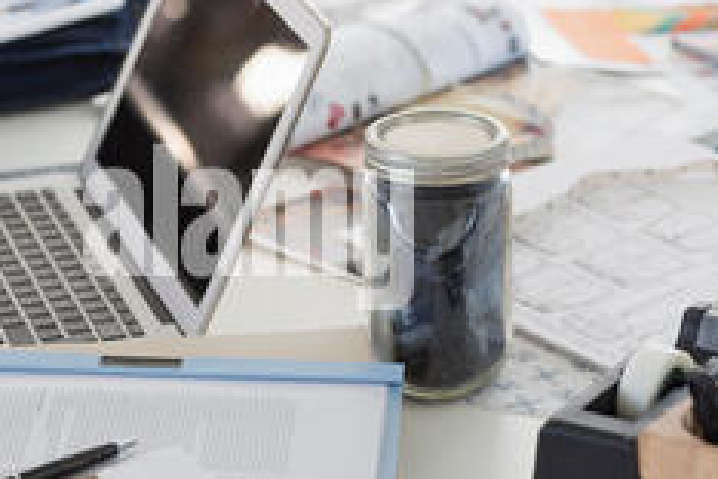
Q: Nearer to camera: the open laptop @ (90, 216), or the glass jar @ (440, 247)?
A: It looks like the glass jar is nearer.
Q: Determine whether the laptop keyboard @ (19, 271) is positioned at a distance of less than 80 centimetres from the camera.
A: No
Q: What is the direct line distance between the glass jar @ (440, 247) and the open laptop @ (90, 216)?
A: Approximately 30.3 centimetres.
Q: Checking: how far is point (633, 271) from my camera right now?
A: 153.1 centimetres.
